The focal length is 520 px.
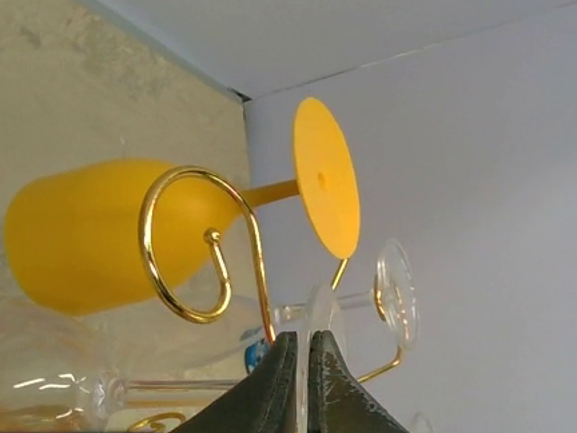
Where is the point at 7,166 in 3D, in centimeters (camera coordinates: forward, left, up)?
(49.0, 25.0, 4.4)

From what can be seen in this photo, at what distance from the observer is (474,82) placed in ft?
2.589

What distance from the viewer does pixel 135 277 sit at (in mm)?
266

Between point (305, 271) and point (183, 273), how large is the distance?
1.928ft

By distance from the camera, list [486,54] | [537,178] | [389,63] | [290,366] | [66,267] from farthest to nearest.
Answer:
[389,63] > [486,54] > [537,178] > [66,267] > [290,366]

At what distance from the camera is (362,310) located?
805 millimetres

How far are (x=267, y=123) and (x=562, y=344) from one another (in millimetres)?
596

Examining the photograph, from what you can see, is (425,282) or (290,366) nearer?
(290,366)

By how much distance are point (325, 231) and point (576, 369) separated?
618 mm

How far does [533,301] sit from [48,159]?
635 millimetres

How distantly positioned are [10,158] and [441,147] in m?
0.577

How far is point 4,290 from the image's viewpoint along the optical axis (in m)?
0.460

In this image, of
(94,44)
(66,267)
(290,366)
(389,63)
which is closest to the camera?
(290,366)

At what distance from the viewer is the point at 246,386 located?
0.098 m

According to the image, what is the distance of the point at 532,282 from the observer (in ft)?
2.341

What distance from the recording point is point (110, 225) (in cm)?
25.6

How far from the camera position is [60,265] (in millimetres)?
264

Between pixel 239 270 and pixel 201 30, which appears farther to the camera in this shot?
pixel 239 270

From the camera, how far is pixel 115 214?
0.256m

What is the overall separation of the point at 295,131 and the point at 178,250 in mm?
91

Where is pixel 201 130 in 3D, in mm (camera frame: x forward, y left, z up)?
(786, 126, 125)

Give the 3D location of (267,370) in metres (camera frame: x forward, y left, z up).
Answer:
(0.107, 0.004, -0.032)

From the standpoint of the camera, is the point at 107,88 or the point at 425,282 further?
the point at 425,282
